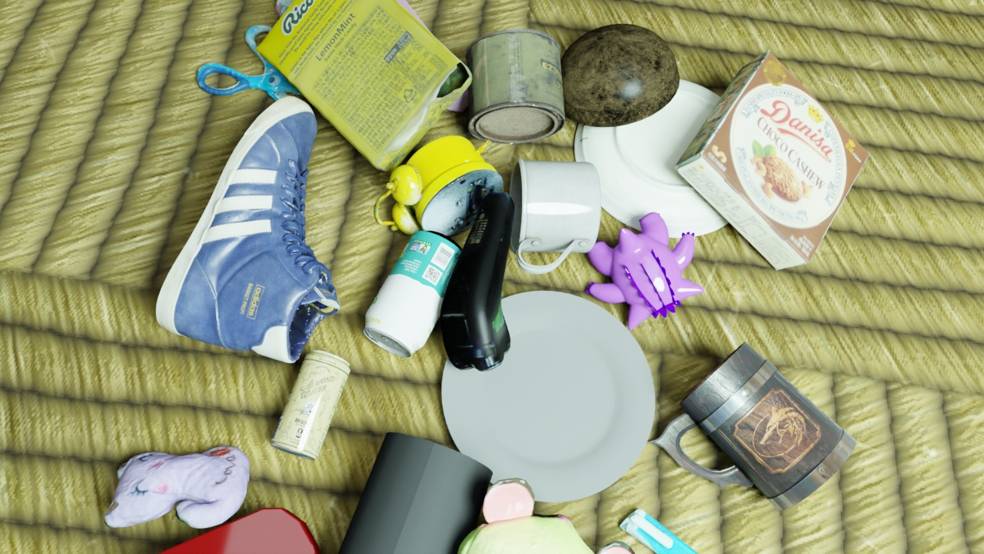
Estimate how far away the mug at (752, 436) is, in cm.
56.1
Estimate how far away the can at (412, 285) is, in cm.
59.6
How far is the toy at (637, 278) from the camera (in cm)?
61.5
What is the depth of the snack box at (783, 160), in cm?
64.9
